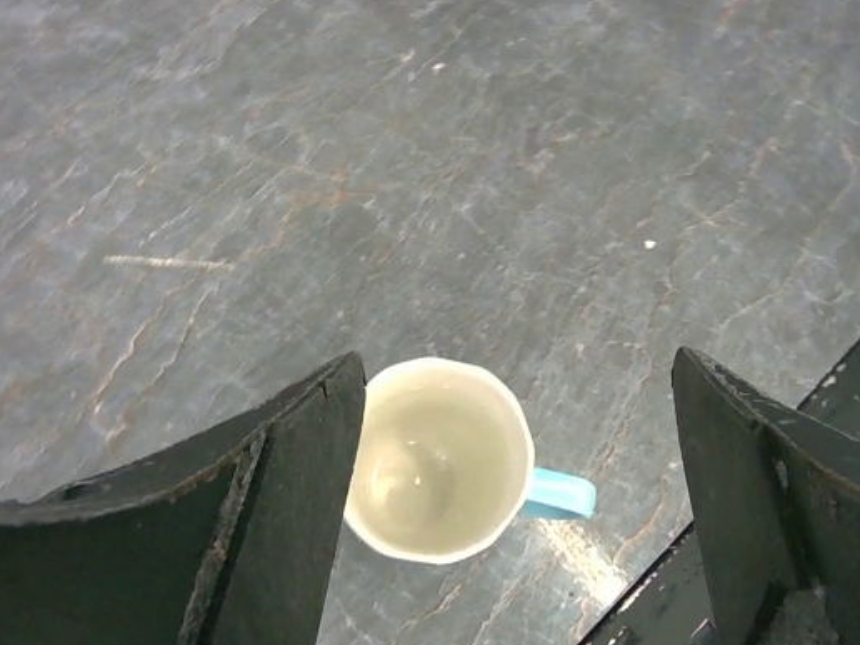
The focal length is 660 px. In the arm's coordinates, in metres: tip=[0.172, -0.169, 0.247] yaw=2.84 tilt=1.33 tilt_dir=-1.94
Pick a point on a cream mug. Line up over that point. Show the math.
Cream mug: pixel (444, 465)
Spot straight below the gripper: (427, 496)
Offset right in the picture ≈ 0.008 m
Offset up in the picture ≈ 0.016 m
Picture right, in the arm's axes = (cos(yaw), sin(yaw)) = (cos(2.84), sin(2.84)) = (-0.955, 0.297)
Picture up, in the arm's axes = (-sin(yaw), cos(yaw)) = (-0.297, -0.955)
Move = offset right * picture right + offset up * picture up = 0.008 * (-0.955, 0.297) + 0.016 * (-0.297, -0.955) = (-0.012, -0.013) m
New position = tip + move = (0.172, -0.169) + (-0.012, -0.013) = (0.160, -0.182) m
Distance to move = sqrt((-0.012)^2 + (-0.013)^2) = 0.018 m
Lined up already (within 0.02 m)? 0.018 < 0.02, so yes
